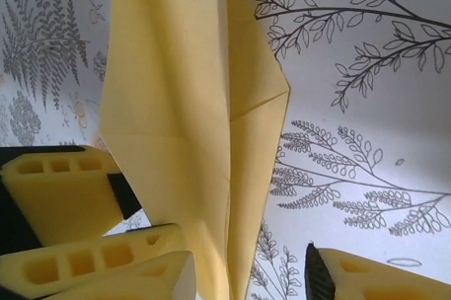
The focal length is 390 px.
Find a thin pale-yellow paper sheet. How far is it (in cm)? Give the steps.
Position in the image: (196, 91)
Endpoints: (101, 109), (285, 109)
Size in pixels = 285 - 101 = 184 px
True size ~ 6.9 cm
Distance = focal length * true size / size in pixels = 390 * 6.9 / 184 = 14.6 cm
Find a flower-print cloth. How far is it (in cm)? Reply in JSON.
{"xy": [407, 2], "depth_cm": 10.3}
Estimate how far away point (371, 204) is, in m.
0.124
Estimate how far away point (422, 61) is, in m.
0.104
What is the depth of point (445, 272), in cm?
11.3
